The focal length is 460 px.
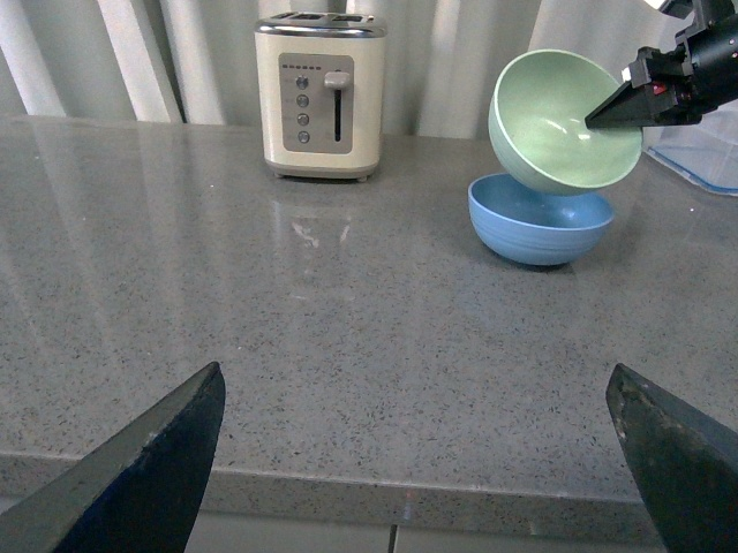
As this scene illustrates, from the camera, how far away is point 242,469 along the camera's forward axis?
0.795ft

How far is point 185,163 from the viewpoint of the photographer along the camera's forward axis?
661 mm

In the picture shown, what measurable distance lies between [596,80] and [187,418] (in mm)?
474

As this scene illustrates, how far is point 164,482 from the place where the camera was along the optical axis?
0.247 ft

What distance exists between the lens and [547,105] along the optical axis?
1.476 ft

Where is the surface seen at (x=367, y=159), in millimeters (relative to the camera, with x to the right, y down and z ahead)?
(-2, -154, 572)

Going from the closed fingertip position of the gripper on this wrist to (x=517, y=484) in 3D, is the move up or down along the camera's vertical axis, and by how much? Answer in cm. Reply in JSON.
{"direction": "down", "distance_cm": 8.4}

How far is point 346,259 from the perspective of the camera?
436mm

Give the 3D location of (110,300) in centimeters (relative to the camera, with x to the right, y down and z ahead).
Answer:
(-20.8, 1.4, 36.8)

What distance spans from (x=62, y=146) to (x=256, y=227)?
0.45m

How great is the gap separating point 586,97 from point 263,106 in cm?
35.3

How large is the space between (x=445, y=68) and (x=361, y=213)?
353 millimetres

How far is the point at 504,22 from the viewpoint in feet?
2.31

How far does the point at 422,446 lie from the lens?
0.845 ft

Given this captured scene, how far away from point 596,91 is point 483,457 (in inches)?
14.20

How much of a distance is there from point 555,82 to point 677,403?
432 millimetres

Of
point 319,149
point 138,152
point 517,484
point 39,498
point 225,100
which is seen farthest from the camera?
point 225,100

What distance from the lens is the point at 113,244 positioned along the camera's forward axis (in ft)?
1.47

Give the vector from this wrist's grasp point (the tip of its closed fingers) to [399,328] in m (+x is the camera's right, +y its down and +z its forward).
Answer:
(0.014, 0.013, 0.246)

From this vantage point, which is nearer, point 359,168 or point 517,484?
point 517,484

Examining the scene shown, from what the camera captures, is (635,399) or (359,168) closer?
(635,399)

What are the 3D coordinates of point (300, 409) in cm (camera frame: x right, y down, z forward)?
(-4.1, 7.6, 27.7)

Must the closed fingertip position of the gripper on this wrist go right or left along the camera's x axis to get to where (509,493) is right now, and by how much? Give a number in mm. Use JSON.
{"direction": "right", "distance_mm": 63}

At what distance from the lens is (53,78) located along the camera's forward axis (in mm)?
800

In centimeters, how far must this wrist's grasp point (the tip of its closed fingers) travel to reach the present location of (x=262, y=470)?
17.3

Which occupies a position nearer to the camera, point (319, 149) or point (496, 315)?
point (496, 315)

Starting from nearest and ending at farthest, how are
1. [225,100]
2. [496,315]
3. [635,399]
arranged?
[635,399], [496,315], [225,100]
